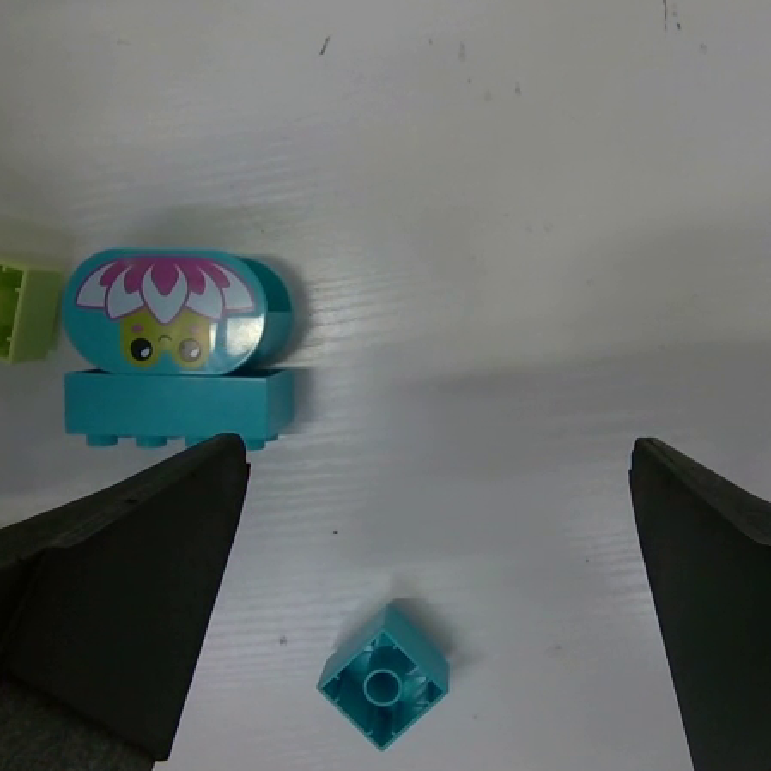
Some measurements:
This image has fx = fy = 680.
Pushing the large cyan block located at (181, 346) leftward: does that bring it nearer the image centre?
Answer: no
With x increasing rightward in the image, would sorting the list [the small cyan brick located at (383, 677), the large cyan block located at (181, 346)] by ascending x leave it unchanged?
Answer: no
